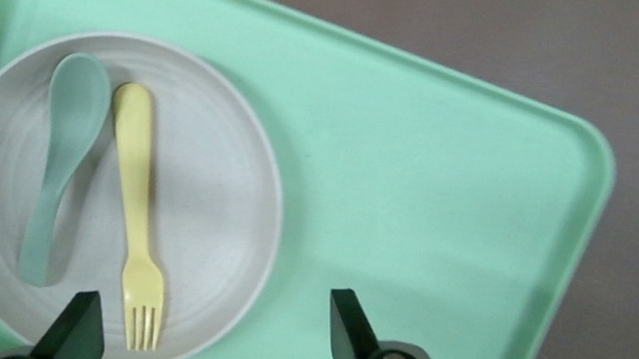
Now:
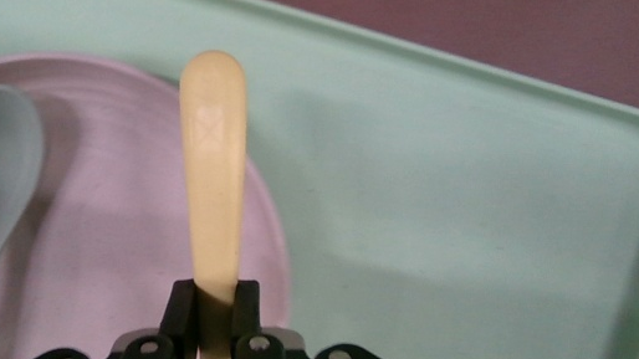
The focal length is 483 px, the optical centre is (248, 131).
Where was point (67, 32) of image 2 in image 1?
[131, 18]
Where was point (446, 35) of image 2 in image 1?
[424, 42]
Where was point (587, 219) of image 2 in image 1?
[525, 197]
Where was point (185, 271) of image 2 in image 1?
[205, 207]
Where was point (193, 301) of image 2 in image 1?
on the gripper
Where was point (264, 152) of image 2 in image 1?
[273, 121]
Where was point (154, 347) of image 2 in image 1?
on the gripper
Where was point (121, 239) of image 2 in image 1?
[158, 178]
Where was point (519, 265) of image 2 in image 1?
[467, 228]
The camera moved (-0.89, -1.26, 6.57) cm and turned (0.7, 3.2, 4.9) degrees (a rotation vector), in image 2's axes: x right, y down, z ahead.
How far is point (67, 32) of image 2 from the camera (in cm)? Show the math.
Same point in image 1: (131, 18)
Lens distortion: small
Without the rotation = (131, 18) rotated by (-0.7, -3.2, -4.9) degrees = (93, 34)
Shift in x = 93 - 67 = 26 px
Pixels from centre = 93 - 248 = -155 px
Depth = (focal length × move right - pixels from centre × move ahead) / shift = (483 × (-0.89) - (-155) × 6.57) / 26 = (-429.87 - (-1018.35)) / 26 = 588.48 / 26 = 22.6 cm
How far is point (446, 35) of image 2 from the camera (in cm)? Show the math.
Same point in image 1: (424, 42)
Lens distortion: small
Without the rotation = (424, 42) rotated by (-0.7, -3.2, -4.9) degrees = (386, 36)
Shift in x = 386 - 446 = -60 px
Pixels from centre = 386 - 248 = 138 px
Depth = (focal length × move right - pixels from centre × move ahead) / shift = (483 × (-0.89) - 138 × 6.57) / (-60) = (-429.87 - 906.66) / (-60) = -1336.53 / (-60) = 22.3 cm
